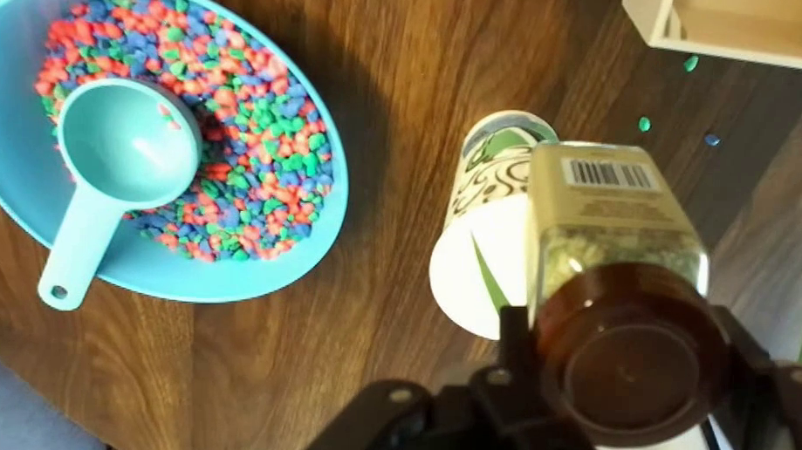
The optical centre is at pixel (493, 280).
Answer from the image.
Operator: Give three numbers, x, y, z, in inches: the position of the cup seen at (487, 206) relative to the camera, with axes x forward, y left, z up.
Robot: (10.8, 0.1, 1.3)
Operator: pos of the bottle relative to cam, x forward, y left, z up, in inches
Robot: (5.4, -1.2, -0.5)
